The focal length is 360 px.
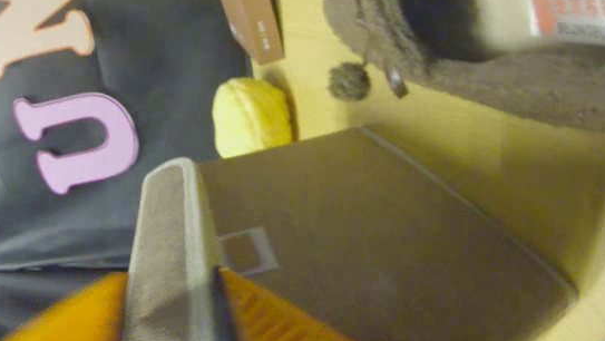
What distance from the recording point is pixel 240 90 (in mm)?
489

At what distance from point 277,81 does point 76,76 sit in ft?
1.754

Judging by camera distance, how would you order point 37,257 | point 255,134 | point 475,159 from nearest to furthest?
point 475,159 → point 255,134 → point 37,257

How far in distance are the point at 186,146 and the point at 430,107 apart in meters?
0.789

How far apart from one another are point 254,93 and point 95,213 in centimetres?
75.5

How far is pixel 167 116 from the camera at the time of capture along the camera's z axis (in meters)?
0.861

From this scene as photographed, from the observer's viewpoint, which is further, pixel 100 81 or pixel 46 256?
pixel 46 256

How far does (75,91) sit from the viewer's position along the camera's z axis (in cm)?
74.2

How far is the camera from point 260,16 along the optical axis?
0.437m

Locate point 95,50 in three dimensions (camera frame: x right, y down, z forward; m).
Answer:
(-0.469, -0.323, 0.707)

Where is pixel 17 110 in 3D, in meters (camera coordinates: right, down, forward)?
(-0.711, -0.166, 0.707)

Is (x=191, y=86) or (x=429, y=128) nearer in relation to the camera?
(x=429, y=128)

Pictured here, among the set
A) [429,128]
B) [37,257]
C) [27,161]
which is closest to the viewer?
[429,128]

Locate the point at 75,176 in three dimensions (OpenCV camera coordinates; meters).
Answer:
(-0.613, 0.031, 0.861)

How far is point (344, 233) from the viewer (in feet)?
0.627

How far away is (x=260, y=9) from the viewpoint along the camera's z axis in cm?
43.0

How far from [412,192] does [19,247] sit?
3.980 ft

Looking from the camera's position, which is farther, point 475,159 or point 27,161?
point 27,161

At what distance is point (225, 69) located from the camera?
84.5 centimetres

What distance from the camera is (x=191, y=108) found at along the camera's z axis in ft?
2.854

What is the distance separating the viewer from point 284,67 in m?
0.500

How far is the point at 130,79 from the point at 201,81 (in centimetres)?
17.4

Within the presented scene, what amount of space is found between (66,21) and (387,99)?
76.6 centimetres
